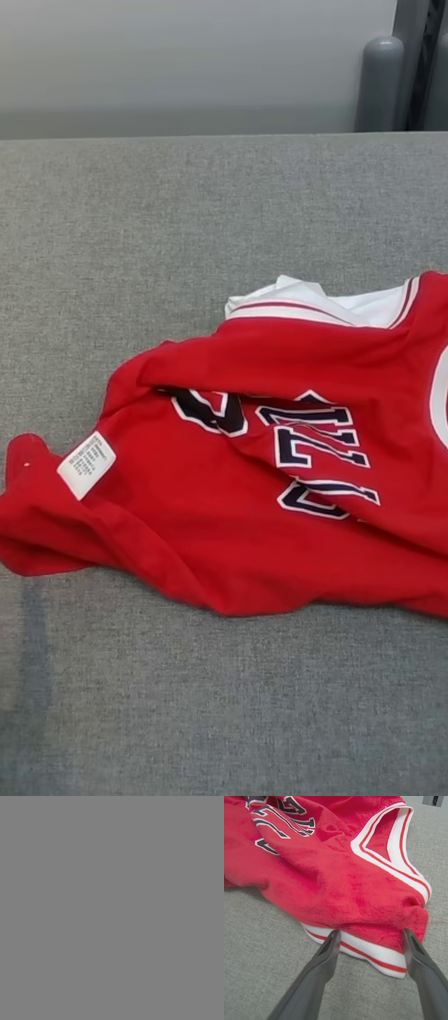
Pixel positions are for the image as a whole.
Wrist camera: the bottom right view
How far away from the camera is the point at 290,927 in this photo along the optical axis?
14.0 cm

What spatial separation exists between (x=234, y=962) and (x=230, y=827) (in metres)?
0.154

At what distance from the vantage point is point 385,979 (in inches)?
3.92

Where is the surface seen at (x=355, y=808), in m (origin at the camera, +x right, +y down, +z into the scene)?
(0.025, -0.128, 0.205)

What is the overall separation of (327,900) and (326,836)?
3.93 inches

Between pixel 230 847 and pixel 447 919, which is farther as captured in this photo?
pixel 230 847

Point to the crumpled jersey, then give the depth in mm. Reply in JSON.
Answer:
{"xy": [344, 873], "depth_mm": 115}

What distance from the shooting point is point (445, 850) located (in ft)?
0.539

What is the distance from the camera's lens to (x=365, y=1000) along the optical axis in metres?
0.096

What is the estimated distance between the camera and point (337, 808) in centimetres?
20.7

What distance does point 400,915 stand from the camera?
9.5cm

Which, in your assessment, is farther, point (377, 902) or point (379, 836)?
point (379, 836)

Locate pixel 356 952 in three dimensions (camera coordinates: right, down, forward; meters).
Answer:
(0.014, 0.032, 0.110)

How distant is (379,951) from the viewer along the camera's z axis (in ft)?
0.336

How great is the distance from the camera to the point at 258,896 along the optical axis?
168mm

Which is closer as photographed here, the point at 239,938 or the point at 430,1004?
the point at 430,1004

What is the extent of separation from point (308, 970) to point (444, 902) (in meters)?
0.121

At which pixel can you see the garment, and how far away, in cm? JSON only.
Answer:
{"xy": [325, 873], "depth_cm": 11.5}

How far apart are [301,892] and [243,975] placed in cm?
7.7
